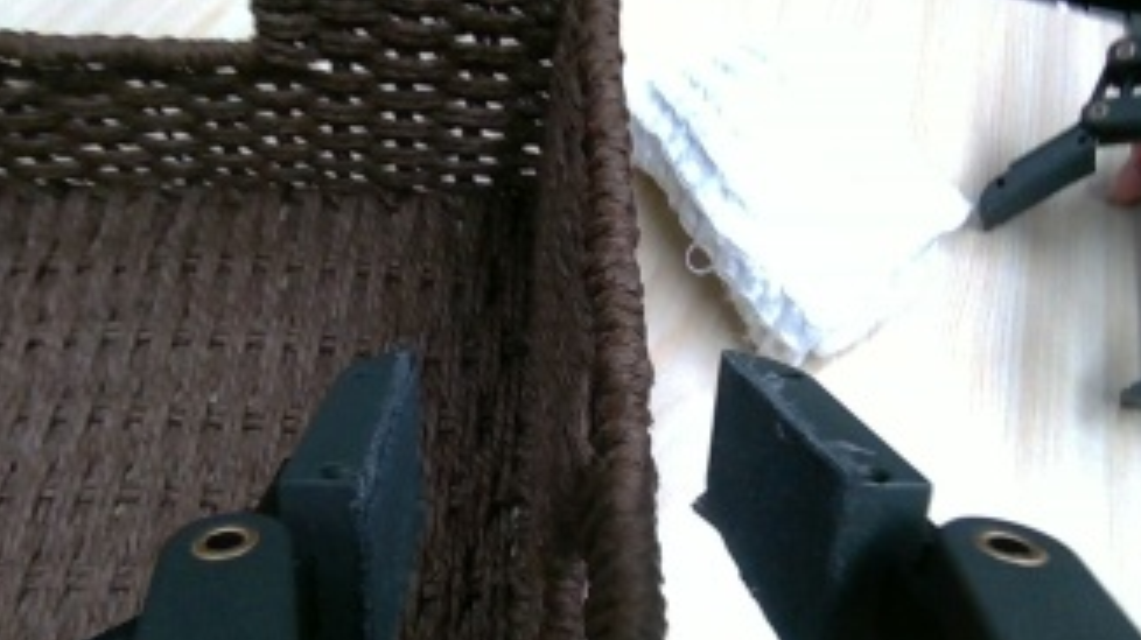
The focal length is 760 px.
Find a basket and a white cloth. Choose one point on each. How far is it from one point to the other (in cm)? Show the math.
Basket: pixel (99, 229), depth ≈ 27.0 cm
White cloth: pixel (813, 201), depth ≈ 23.8 cm
Offset across the image ≈ 24.1 cm
Depth offset = 27.0 - 23.8 = 3.2 cm
Total distance = √(offset across the image² + depth offset²) = √(24.1² + 3.2²) = 24.3 cm
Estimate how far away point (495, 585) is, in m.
0.213
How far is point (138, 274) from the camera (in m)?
0.261
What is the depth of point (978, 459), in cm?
24.3
